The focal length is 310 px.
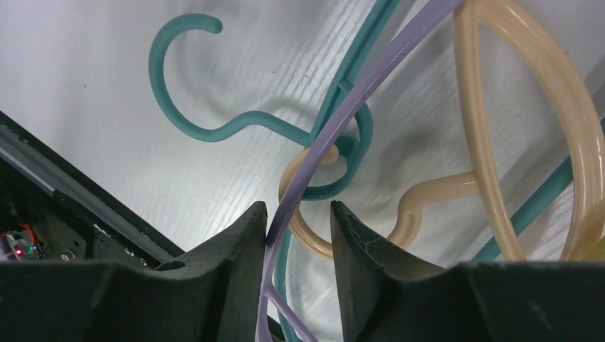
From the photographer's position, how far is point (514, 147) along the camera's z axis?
127 mm

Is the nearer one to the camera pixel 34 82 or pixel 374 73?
pixel 374 73

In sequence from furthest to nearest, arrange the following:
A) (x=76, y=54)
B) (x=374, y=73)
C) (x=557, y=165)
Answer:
(x=76, y=54) → (x=557, y=165) → (x=374, y=73)

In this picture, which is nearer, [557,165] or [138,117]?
[557,165]

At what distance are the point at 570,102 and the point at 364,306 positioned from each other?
10.2 centimetres

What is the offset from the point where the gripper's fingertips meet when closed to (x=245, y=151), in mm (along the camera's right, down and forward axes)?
(-30, -29, 28)

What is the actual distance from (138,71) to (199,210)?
0.095m

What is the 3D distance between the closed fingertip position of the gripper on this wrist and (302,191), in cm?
3.0

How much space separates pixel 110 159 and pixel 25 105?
84 mm

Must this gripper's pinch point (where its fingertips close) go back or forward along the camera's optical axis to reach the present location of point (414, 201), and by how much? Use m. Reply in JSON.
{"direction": "back", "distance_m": 0.019}

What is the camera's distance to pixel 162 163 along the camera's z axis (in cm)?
20.6

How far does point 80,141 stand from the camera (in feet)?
0.747

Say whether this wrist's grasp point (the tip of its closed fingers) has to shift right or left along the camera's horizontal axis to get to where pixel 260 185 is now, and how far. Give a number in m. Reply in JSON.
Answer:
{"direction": "left", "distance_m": 0.022}

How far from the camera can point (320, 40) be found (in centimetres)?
13.8

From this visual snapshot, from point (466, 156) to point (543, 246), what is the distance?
0.056 metres

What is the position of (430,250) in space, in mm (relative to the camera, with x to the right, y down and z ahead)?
(67, 41, 160)

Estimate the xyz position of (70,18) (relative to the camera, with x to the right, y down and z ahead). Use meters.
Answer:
(-0.139, -0.093, 0.185)

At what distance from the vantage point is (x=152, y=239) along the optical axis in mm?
248

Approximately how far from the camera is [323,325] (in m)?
0.212

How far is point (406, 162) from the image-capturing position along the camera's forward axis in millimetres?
146

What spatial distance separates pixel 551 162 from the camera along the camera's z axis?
0.125 m

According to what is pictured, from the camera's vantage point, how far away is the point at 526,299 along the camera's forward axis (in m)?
0.032

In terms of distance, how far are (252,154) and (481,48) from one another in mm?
119

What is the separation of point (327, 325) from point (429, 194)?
0.132 metres

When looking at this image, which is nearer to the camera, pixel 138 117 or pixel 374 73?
pixel 374 73

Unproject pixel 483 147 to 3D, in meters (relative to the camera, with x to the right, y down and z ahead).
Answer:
(0.067, -0.009, 0.113)

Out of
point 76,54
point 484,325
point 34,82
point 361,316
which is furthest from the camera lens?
point 34,82
